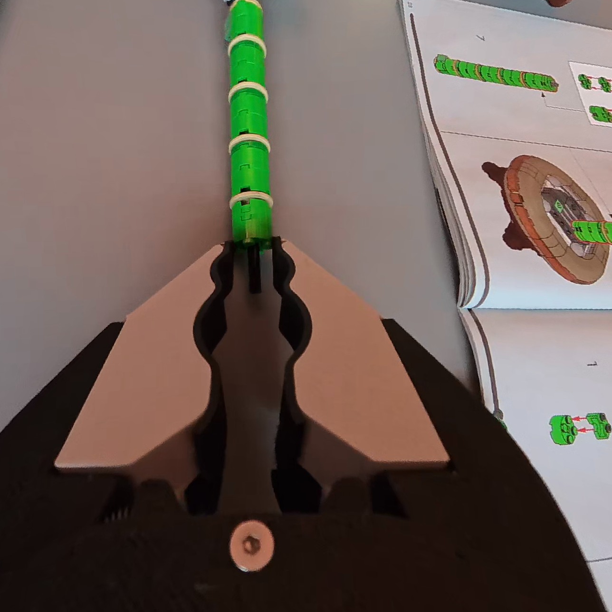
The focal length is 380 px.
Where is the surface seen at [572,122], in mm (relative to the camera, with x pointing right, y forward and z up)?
(152, 238, 109)

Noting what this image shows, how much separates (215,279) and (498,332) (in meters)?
0.131

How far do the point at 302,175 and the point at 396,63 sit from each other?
0.313ft

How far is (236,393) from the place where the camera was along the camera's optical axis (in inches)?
5.53

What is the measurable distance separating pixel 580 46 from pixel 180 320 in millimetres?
316

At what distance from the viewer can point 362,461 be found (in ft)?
0.223

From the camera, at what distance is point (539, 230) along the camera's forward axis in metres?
0.194

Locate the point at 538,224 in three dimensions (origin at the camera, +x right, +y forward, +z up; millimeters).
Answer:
(107, 195, 40)

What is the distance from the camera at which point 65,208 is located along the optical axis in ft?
0.438

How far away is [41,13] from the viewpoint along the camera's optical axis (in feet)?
0.482

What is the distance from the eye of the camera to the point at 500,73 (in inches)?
9.06

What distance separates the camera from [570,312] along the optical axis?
19.7 centimetres

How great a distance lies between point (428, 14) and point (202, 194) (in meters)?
0.184

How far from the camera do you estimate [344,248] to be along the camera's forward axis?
6.68 inches

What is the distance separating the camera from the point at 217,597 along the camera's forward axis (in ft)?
0.155

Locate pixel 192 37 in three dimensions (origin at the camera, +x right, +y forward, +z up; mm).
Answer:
(-56, 169, 130)
